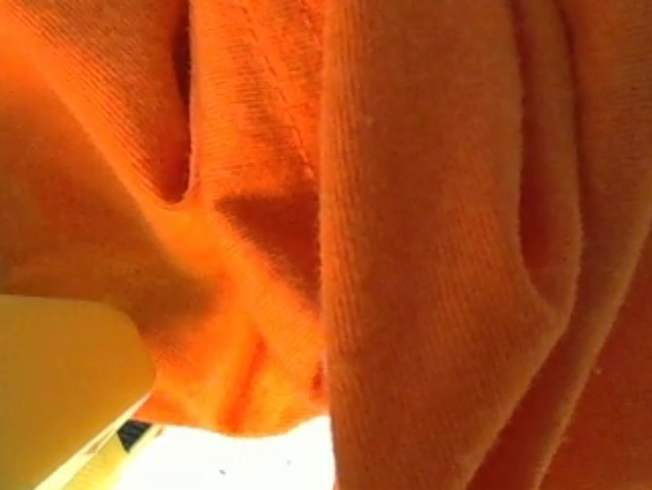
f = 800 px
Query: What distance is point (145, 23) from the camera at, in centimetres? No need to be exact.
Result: It's 12 cm away.
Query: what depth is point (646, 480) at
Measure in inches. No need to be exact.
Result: It's about 4 in away.
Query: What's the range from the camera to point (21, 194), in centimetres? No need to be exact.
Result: Point (21, 194) sits about 13 cm away.
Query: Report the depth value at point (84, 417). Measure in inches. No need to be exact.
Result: 4 in, roughly.
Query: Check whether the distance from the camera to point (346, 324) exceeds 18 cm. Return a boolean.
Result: false
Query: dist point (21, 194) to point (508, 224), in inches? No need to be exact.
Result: Straight line: 3 in.
